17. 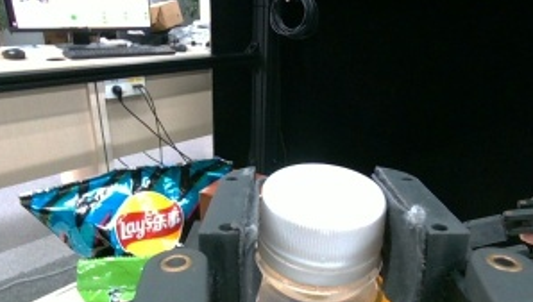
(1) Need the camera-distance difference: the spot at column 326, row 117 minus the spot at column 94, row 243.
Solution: 1079 mm
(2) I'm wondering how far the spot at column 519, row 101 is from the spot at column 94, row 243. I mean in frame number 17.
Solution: 1071 mm
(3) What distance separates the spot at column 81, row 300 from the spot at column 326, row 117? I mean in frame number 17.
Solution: 1075 mm
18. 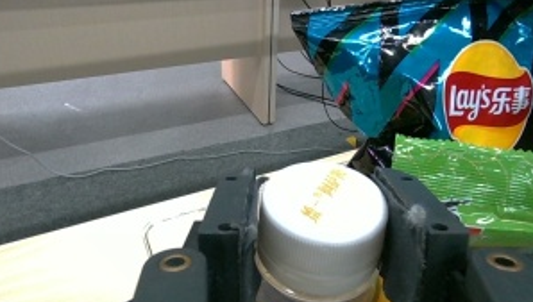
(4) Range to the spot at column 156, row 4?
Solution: 1311 mm
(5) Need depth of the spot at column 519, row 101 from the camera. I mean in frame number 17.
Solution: 992 mm
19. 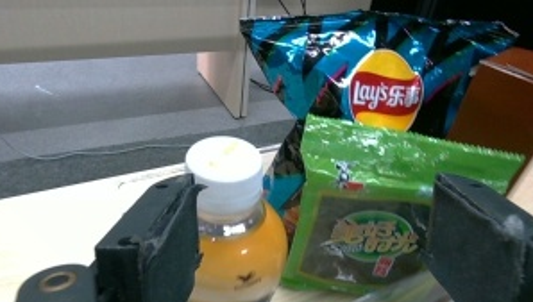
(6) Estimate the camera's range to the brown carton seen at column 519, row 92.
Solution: 203 mm
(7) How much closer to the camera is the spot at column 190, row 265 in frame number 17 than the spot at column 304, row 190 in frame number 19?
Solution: 156 mm
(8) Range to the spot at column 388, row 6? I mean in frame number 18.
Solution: 189 mm
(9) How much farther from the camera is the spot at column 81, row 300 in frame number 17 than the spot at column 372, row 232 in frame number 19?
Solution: 214 mm
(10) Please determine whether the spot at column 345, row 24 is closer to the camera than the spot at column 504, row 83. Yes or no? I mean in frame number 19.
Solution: no
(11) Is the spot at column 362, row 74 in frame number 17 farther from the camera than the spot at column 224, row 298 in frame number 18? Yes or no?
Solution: yes
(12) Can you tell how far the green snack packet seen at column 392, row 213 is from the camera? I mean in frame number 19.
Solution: 228 mm
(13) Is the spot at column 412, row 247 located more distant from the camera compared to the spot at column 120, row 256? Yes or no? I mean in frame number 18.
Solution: no
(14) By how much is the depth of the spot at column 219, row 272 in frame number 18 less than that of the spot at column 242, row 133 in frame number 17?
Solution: 1471 mm
